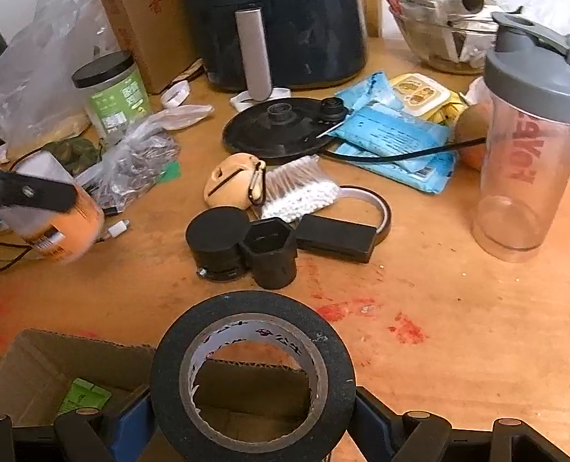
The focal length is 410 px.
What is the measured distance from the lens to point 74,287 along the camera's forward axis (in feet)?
1.309

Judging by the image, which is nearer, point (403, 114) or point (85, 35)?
point (403, 114)

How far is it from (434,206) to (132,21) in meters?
0.511

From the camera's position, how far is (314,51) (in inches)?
22.31

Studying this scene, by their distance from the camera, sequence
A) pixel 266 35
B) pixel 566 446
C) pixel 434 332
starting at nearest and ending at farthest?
pixel 566 446 → pixel 434 332 → pixel 266 35

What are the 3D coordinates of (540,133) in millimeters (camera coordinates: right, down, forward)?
(172, -74, 247)

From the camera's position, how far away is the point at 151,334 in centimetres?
34.1

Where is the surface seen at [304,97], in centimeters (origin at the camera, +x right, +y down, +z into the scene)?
(3.1, -19.5, 59.9)

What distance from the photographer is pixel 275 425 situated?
0.265 meters

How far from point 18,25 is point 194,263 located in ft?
3.243

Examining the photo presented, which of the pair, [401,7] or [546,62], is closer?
[546,62]

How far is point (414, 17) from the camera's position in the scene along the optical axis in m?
0.546

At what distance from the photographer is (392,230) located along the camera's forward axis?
38.4 cm

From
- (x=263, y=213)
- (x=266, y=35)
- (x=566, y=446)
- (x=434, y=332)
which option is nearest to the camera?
(x=566, y=446)

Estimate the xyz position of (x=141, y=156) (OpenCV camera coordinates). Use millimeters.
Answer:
(-174, -98, 507)

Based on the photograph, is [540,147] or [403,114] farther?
[403,114]

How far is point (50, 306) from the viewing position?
0.386 metres

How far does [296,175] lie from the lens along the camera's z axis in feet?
1.370

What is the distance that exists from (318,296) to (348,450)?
13.4 centimetres

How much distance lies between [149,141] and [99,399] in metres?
0.345

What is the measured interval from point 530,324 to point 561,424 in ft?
0.278

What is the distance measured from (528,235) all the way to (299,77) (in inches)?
15.57

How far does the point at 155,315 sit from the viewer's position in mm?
356
